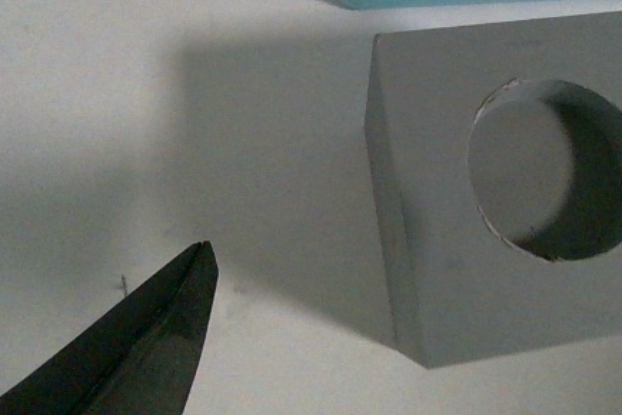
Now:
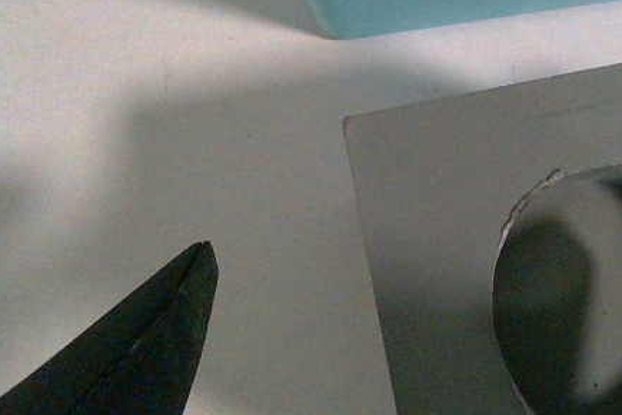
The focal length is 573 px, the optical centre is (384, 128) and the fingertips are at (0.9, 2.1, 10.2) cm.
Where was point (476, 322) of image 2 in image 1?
[457, 165]
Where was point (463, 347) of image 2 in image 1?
[448, 181]
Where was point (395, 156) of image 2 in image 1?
[408, 61]
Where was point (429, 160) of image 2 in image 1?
[431, 65]
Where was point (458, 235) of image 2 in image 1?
[447, 112]
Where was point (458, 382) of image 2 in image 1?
[444, 202]
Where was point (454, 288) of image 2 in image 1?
[443, 144]
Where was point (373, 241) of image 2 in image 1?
[390, 112]
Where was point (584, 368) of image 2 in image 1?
[523, 217]
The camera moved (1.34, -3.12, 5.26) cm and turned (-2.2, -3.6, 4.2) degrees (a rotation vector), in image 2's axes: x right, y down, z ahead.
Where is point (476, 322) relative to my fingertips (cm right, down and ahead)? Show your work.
Match in image 1: (457, 165)
Lens distortion: small
With the camera's turn undone = (457, 165) rotated by (2.2, 3.6, -4.2) degrees = (495, 136)
Disparity in y = 136 - 322 = -186 px
Pixels from centre = 136 - 128 = 8 px
Depth = (focal length × move down - pixels from centre × move ahead) / disparity = (573 × (-3.12) - 8 × 5.26) / (-186) = (-1787.76 - 42.08) / (-186) = -1829.84 / (-186) = 9.8 cm
Right of the camera = (x - centre x) × depth / focal length = (476 - 384) × 9.8 / 573 = 1.6 cm
Down from the camera = (y - centre y) × depth / focal length = (322 - 128) × 9.8 / 573 = 3.3 cm
Offset = (right, down, depth) - fingertips = (1.6, 3.3, 9.8) - (0.9, 2.1, 10.2) = (0.7, 1.2, -0.4) cm
If I closed now, would that point be between the fingertips? yes
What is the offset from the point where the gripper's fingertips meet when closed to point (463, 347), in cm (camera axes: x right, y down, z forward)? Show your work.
Match in image 1: (448, 181)
Lens distortion: small
With the camera's turn undone = (448, 181) rotated by (2.2, 3.6, -4.2) degrees = (487, 153)
Disparity in y = 153 - 347 = -194 px
Pixels from centre = 153 - 128 = 25 px
Depth = (focal length × move down - pixels from centre × move ahead) / disparity = (573 × (-3.12) - 25 × 5.26) / (-194) = (-1787.76 - 131.5) / (-194) = -1919.26 / (-194) = 9.9 cm
Right of the camera = (x - centre x) × depth / focal length = (463 - 384) × 9.9 / 573 = 1.4 cm
Down from the camera = (y - centre y) × depth / focal length = (347 - 128) × 9.9 / 573 = 3.8 cm
Offset = (right, down, depth) - fingertips = (1.4, 3.8, 9.9) - (0.9, 2.1, 10.2) = (0.5, 1.7, -0.3) cm
If I closed now, would that point be between the fingertips? maybe
